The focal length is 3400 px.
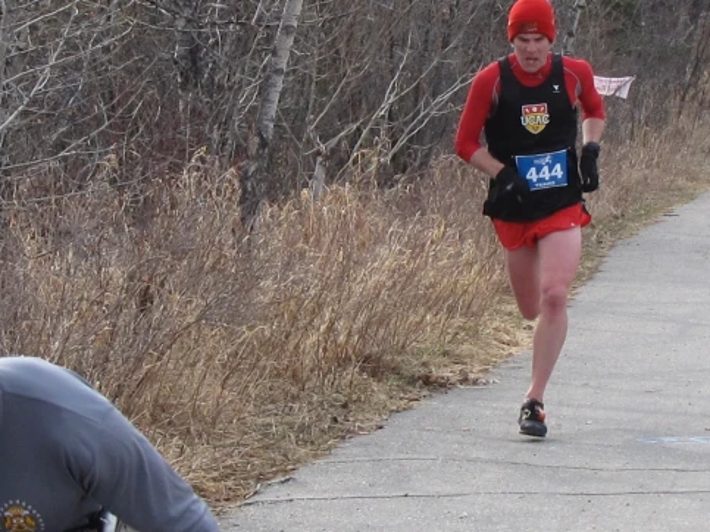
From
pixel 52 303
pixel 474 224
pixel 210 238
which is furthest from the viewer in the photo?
pixel 474 224

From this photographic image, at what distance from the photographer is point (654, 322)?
819 inches

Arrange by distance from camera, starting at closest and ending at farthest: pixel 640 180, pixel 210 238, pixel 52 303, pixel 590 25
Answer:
1. pixel 52 303
2. pixel 210 238
3. pixel 640 180
4. pixel 590 25

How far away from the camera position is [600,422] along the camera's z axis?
15283 mm

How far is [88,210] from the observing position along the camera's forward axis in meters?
16.0

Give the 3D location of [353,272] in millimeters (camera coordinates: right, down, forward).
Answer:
(-8, 34, 17611)

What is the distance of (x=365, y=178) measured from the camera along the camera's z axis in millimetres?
23919

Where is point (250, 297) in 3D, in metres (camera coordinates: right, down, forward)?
(-0.46, 0.14, 15.07)

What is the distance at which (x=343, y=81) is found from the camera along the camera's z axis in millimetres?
29978

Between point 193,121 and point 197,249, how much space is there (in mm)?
10773

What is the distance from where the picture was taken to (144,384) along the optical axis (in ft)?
43.1

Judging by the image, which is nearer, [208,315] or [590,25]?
[208,315]

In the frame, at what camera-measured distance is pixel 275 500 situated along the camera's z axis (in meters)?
12.5

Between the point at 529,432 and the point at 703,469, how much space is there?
133cm

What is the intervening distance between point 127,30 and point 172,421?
9530 mm

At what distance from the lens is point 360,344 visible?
54.3 feet

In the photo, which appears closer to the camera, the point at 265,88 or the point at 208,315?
the point at 208,315

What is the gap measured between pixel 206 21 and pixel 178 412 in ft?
33.0

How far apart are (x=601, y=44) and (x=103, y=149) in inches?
924

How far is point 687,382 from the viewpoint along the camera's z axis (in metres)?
17.1

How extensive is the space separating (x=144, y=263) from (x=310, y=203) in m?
5.83

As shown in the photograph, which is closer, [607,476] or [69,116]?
[607,476]

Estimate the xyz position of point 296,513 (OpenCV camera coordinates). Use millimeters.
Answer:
(-209, 882, 12117)
